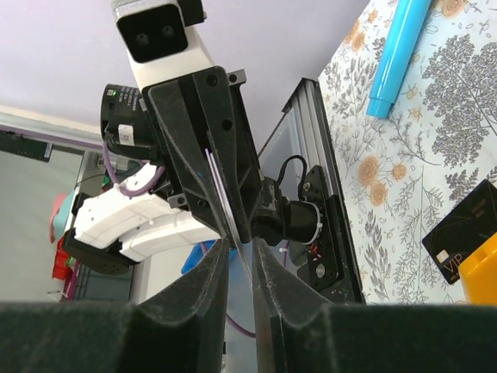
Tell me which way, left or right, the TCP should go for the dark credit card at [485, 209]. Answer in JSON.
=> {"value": "right"}
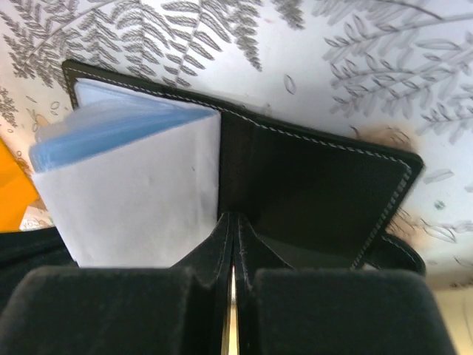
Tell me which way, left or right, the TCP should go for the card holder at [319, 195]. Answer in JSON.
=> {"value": "right"}
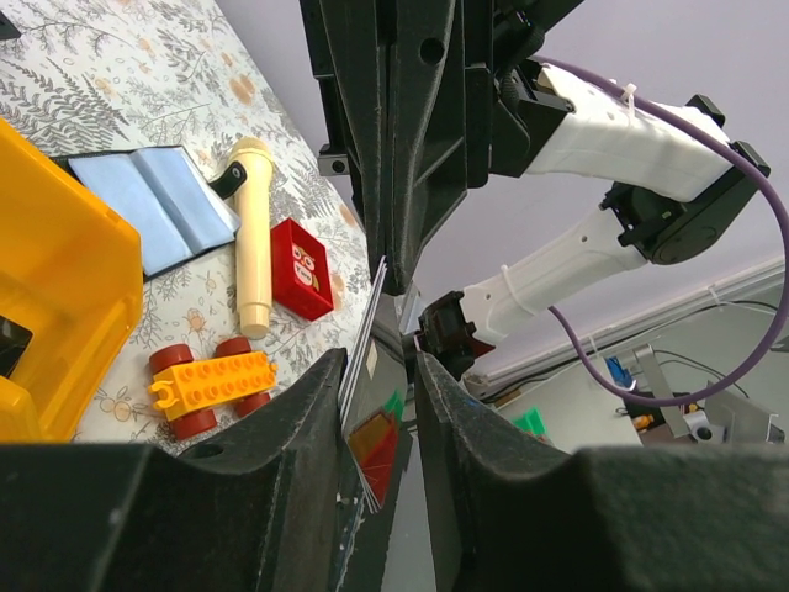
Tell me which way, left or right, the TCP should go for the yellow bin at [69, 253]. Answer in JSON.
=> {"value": "left"}
